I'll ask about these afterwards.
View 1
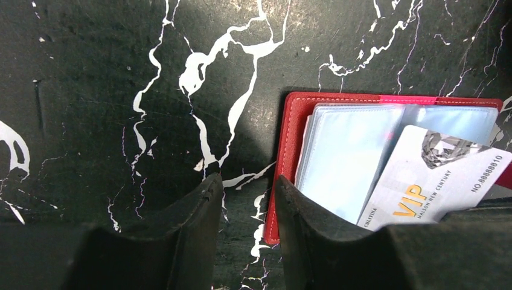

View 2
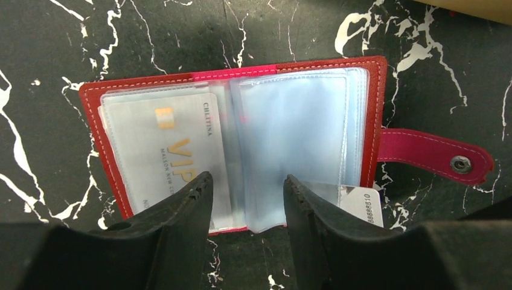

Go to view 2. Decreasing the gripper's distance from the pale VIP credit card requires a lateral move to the left.
